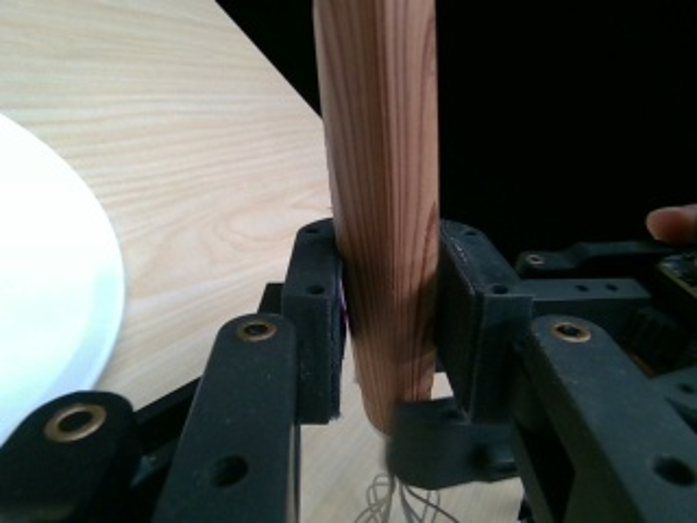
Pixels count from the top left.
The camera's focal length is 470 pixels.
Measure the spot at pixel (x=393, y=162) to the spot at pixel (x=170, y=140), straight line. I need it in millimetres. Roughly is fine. 278
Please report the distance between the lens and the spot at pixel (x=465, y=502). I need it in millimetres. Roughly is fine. 283
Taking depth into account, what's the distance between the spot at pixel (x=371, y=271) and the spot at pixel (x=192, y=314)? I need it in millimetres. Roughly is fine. 177
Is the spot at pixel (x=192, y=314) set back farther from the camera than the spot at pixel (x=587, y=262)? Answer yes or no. Yes.
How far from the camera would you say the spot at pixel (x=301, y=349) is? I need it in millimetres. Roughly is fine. 83
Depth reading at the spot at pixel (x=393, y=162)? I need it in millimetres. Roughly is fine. 82
